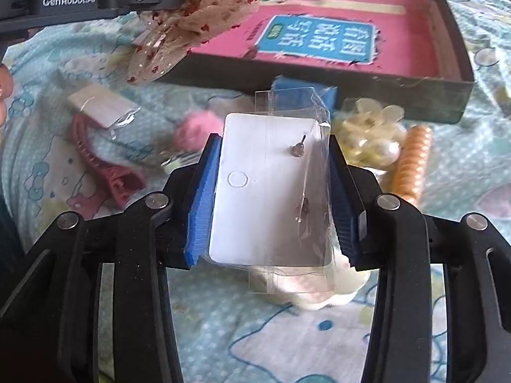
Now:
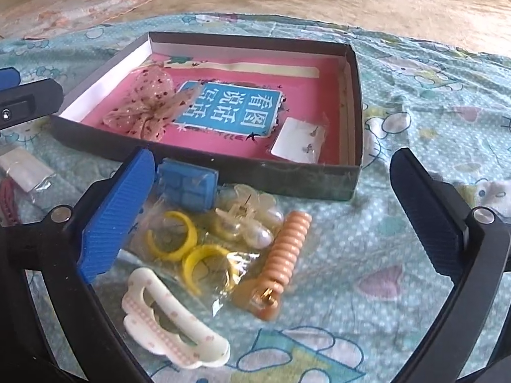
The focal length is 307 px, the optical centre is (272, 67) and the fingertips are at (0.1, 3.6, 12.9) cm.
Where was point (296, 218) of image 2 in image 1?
[419, 132]
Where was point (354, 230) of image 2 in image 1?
[470, 148]
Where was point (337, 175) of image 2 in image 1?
[454, 91]
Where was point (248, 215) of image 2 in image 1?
[377, 126]
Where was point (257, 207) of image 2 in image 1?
[384, 120]
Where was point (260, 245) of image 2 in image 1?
[388, 161]
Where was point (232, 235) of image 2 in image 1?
[356, 152]
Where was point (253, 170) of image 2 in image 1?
[371, 86]
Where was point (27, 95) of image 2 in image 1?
out of view
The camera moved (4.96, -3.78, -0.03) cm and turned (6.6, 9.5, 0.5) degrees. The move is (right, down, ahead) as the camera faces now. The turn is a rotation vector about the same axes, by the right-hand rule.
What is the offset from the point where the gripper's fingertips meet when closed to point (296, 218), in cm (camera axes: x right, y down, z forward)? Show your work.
Match in image 1: (419, 132)
Lens distortion: too large to triangulate
Depth by eye: about 18.5 cm
Right of the camera: about 1.6 cm
Down from the camera: about 10.0 cm
Offset = (right, down, depth) - fingertips = (1.6, 10.0, 18.5) - (0.1, 3.6, 12.9) = (1.5, 6.4, 5.6) cm
If I closed now, would that point be between the fingertips? no
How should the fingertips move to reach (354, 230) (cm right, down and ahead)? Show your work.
Match in image 1: (470, 148)
Lens distortion: too large to triangulate
Depth by eye: about 18.5 cm
Right of the camera: about 5.7 cm
Down from the camera: about 11.3 cm
Offset = (right, down, depth) - fingertips = (5.7, 11.3, 18.5) - (0.1, 3.6, 12.9) = (5.6, 7.7, 5.6) cm
If I closed now, would that point be between the fingertips? no
